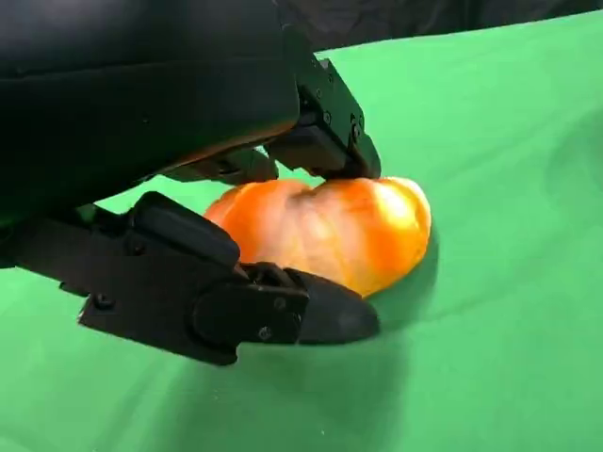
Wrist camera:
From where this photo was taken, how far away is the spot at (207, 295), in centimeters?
Close to 8.8 centimeters.
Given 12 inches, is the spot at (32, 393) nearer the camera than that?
yep
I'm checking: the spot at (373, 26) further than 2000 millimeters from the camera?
nope
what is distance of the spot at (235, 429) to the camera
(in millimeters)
Its depth is about 127 millimeters.
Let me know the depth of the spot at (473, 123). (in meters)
About 0.251 meters.
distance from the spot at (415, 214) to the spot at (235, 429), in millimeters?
Looks like 105 millimeters.
